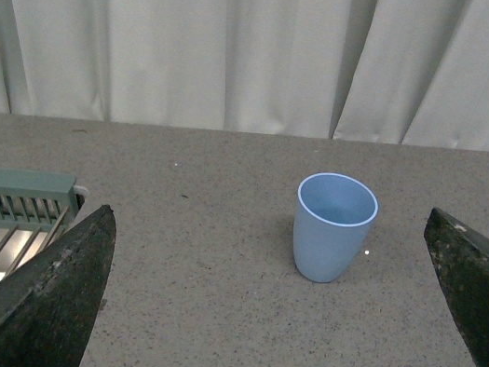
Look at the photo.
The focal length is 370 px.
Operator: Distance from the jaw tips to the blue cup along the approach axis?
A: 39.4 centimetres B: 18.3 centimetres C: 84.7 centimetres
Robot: B
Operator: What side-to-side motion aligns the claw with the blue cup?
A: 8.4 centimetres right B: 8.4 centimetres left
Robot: A
